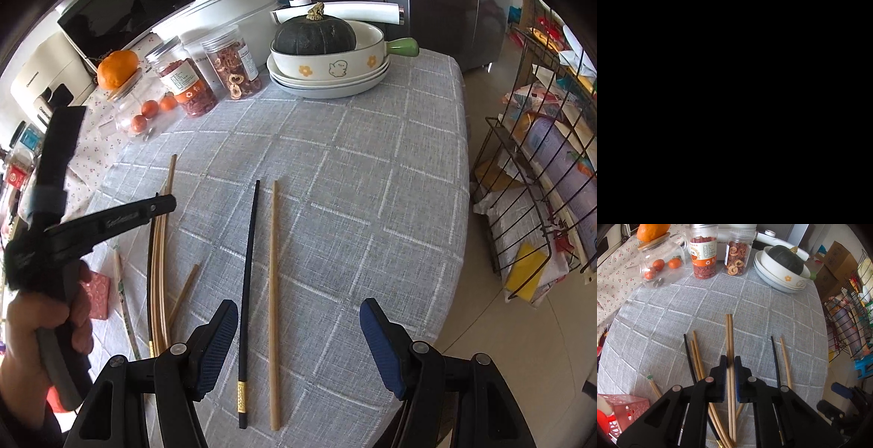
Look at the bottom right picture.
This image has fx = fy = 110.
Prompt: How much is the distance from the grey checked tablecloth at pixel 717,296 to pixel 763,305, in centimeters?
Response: 10.2 cm.

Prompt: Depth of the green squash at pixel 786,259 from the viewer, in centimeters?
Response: 17.1 cm.

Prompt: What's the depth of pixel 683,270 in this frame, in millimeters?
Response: 239 mm.

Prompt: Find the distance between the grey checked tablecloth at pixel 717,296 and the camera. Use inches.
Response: 8.5 in.

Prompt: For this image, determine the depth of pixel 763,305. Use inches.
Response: 8.7 in.

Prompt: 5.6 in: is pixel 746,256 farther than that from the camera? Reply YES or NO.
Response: YES.

